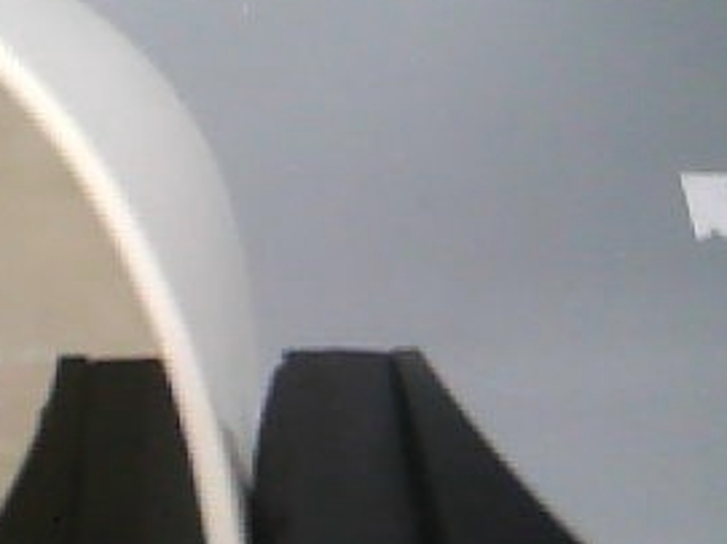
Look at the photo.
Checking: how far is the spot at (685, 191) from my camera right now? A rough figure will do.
1.3 m
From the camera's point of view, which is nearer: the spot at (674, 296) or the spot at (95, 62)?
The spot at (95, 62)
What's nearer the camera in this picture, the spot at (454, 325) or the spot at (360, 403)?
The spot at (360, 403)
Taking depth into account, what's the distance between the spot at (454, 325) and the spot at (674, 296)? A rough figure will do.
0.2 m
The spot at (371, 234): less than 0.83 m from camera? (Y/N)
N
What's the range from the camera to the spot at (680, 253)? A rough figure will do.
1.3 m
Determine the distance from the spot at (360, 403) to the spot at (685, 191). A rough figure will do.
1.2 m
